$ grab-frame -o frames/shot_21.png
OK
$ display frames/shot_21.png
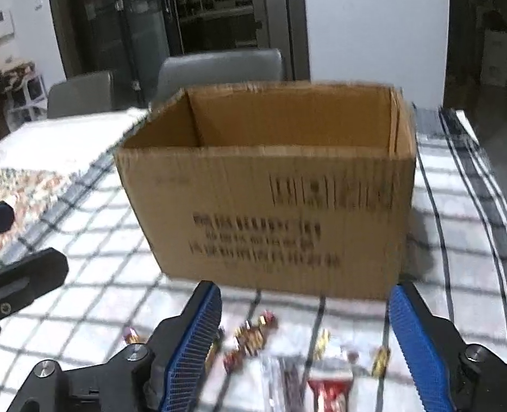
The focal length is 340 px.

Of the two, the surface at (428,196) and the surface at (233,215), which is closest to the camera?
The surface at (233,215)

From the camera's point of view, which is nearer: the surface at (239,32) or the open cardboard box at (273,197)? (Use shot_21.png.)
The open cardboard box at (273,197)

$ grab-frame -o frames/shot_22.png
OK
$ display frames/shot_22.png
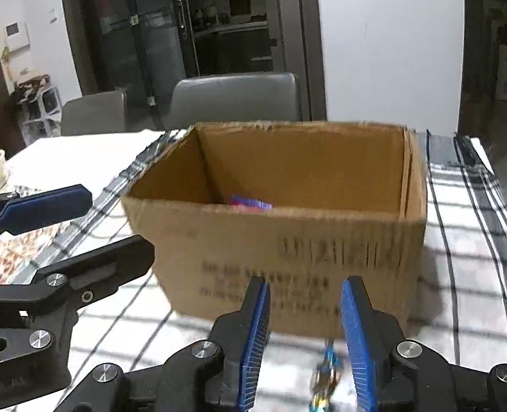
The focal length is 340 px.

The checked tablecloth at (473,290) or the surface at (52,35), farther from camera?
The surface at (52,35)

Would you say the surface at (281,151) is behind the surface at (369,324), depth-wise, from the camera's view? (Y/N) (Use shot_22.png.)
Y

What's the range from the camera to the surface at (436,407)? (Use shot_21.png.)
6.1 cm

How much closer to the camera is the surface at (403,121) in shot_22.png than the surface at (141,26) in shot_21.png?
28.8 cm

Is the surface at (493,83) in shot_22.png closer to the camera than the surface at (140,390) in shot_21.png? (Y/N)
N

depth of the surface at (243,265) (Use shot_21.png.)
29.0 cm

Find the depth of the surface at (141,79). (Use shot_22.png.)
184.1 cm

